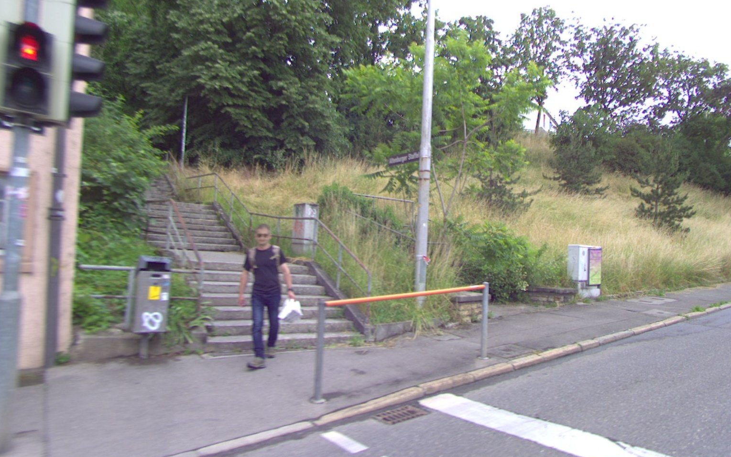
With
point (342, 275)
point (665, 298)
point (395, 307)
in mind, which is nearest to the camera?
point (395, 307)

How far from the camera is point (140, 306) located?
5.50 metres

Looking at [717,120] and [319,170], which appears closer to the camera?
[319,170]

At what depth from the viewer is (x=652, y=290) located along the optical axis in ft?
43.1

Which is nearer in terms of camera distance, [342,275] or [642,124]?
[342,275]

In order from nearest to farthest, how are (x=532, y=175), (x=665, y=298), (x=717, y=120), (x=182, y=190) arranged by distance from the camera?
(x=665, y=298), (x=182, y=190), (x=532, y=175), (x=717, y=120)

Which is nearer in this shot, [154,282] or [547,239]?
[154,282]

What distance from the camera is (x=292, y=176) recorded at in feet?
62.1

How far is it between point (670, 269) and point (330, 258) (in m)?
11.4

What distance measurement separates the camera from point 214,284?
7.66 metres

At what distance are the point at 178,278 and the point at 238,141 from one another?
14.7 metres

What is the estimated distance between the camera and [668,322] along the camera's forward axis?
8905mm

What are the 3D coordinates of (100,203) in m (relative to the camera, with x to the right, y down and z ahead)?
(-4.64, -0.41, 8.65)

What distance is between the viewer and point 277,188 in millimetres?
17188

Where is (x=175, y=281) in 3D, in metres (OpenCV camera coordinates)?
(-2.53, 0.69, 6.53)

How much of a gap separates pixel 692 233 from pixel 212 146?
2153 cm

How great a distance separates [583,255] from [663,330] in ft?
10.5

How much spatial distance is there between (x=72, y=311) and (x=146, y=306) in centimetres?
95

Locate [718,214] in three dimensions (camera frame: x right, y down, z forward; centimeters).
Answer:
(2481, -95, 3189)

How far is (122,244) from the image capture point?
7.29 metres

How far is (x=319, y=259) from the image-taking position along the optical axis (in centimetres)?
936

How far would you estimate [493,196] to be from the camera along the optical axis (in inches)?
841

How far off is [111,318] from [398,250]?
6.46 metres
